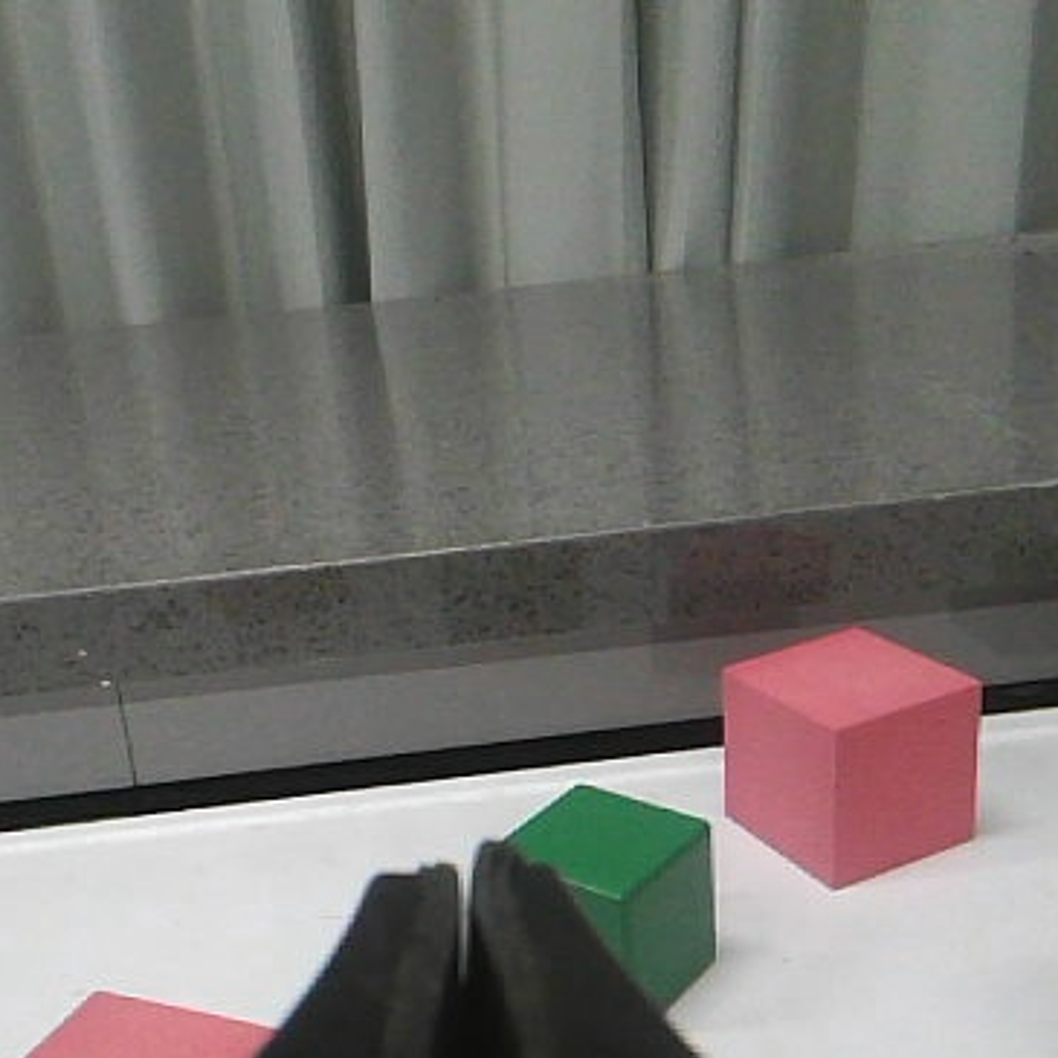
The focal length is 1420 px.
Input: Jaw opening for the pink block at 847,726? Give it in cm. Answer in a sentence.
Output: The estimated width of the pink block at 847,726 is 8.3 cm.
